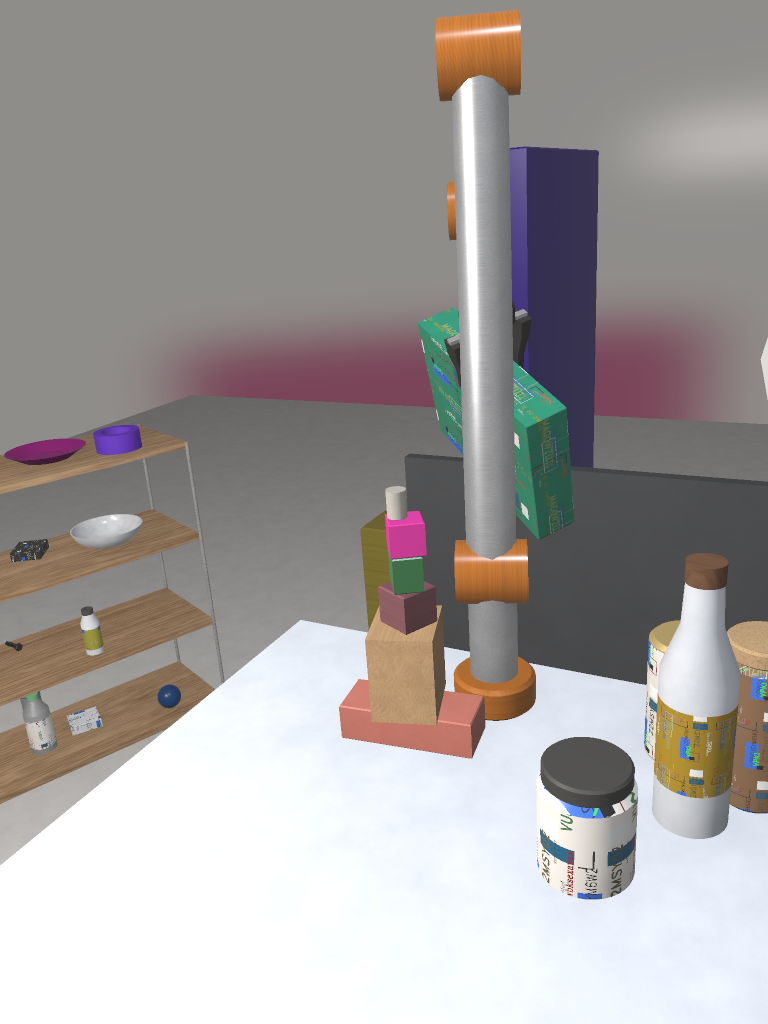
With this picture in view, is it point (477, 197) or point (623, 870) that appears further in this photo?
point (477, 197)

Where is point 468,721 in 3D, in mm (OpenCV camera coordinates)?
(79, 195, 795)

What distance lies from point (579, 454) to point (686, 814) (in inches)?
85.52

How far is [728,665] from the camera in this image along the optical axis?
64.2 centimetres

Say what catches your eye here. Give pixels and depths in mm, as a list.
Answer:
- bottle (697, 709): 646 mm
- cap (396, 503): 753 mm

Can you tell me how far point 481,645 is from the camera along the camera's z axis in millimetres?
848

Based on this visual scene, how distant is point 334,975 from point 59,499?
164.77 inches

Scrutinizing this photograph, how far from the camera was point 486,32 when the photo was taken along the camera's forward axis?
0.70 metres

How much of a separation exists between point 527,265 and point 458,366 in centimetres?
115.8

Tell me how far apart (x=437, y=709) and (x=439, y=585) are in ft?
1.98

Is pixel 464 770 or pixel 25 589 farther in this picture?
pixel 25 589

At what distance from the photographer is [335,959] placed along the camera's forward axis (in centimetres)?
60.1

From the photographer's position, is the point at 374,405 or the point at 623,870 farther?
the point at 374,405

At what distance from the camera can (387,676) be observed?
2.572 feet

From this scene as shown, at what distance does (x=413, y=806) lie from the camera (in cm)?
74.6

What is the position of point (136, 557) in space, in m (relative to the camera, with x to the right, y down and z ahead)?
(-0.640, 0.118, 2.204)

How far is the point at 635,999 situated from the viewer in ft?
1.82

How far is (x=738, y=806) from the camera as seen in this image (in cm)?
70.7
